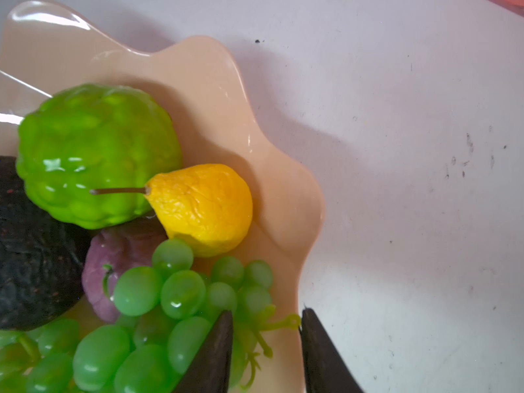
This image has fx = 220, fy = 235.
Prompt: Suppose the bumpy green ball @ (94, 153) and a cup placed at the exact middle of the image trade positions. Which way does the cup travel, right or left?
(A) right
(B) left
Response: B

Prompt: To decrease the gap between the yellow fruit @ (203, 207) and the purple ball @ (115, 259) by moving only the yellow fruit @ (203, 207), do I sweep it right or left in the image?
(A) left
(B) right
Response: A

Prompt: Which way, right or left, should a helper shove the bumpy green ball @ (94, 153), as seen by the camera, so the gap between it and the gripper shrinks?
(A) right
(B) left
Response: A

